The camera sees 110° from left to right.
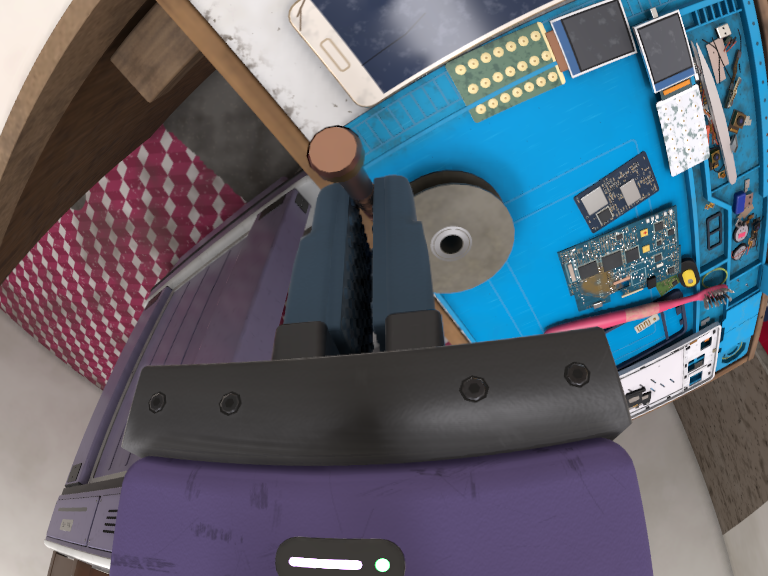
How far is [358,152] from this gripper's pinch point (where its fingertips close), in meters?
0.052

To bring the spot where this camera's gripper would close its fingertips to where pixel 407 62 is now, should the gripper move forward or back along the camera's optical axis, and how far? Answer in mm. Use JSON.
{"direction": "forward", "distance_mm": 48}

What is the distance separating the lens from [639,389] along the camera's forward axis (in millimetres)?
370

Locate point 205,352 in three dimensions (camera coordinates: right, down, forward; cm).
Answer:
(-26.4, 9.5, 54.5)

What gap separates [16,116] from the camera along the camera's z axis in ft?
0.553

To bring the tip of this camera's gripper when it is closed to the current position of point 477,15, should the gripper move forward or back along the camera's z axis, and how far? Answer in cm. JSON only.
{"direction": "forward", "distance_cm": 3.0}

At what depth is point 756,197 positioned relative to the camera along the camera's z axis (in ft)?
0.721

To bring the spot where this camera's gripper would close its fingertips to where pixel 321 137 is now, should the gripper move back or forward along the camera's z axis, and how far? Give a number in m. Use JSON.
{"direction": "back", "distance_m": 0.052}

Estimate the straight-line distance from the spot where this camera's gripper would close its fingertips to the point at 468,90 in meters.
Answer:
0.114

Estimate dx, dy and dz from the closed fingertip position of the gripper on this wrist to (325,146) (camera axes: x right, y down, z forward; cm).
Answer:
(-0.8, -0.8, -5.2)

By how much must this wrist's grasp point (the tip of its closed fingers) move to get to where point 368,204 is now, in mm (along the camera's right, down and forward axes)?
(-1, -4, -13)

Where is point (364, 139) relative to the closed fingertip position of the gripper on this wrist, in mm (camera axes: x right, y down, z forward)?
(-7, -62, 81)

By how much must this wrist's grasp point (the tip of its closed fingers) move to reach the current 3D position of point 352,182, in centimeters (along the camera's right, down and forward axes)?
(-0.4, -0.4, -3.8)

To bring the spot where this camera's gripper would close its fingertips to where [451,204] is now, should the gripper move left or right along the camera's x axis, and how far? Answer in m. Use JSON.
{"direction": "right", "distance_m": 0.041}

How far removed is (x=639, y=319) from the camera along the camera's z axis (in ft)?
1.017

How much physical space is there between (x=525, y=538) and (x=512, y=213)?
0.222m

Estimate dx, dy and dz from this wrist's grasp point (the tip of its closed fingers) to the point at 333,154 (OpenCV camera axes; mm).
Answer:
(-7, -6, -52)

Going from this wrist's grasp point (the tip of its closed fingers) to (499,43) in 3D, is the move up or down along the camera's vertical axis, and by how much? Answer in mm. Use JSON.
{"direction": "up", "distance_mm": 105}

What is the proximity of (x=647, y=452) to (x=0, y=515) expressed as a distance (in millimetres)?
2927

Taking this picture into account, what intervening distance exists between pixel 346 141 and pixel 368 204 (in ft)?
0.131
